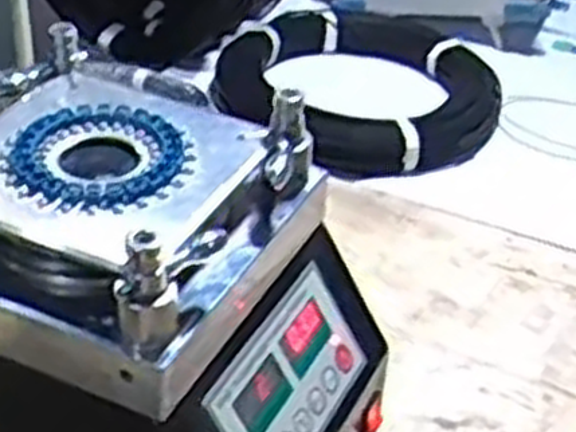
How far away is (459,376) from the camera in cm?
90.8

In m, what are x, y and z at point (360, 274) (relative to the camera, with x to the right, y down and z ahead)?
(0.068, 0.055, 1.000)

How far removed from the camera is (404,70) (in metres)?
1.36

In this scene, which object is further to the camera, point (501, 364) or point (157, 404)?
point (501, 364)

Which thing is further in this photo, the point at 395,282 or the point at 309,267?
the point at 395,282

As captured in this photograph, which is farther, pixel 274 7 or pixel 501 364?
pixel 274 7

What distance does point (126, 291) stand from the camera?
56.2 cm

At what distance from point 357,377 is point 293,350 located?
67mm

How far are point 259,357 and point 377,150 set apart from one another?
1.810 ft

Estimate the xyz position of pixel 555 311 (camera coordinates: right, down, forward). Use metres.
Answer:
(0.246, 0.088, 0.987)

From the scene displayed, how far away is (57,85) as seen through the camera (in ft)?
2.39

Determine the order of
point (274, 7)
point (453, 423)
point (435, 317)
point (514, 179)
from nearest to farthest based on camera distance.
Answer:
point (453, 423), point (435, 317), point (514, 179), point (274, 7)

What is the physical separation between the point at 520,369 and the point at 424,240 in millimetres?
168

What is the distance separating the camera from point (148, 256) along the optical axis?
558 millimetres

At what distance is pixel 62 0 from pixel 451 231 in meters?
0.65

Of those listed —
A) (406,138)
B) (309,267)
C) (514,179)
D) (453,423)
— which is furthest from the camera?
(514,179)

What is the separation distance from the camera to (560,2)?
1.56 m

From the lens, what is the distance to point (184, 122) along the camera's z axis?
69.1cm

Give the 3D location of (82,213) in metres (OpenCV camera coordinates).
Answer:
(-0.119, -0.001, 0.616)

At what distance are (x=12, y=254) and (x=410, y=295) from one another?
45.3 cm

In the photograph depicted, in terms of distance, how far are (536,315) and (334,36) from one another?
56.2cm

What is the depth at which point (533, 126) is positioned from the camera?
1.29 metres

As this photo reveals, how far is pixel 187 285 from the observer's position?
2.051 ft
